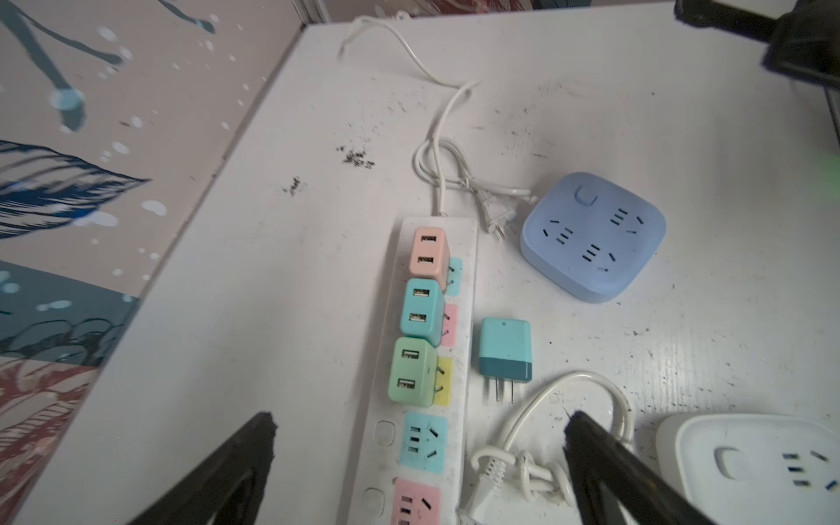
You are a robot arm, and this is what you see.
**Question:** Suppose the picture were reflected as in a mirror. Where would the teal plug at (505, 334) sit relative to the gripper, left or right?
A: left
B: right
**Answer:** A

**Question:** Turn the image a quarter turn anticlockwise: which of the teal plug or the power strip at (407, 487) is then nearer the right-hand edge?
A: the power strip
B: the teal plug
**Answer:** A

**Question:** If you push the teal plug sideways from its right side, as seen from the camera, does it move away from the gripper or toward the gripper?
A: away from the gripper
B: toward the gripper
**Answer:** B

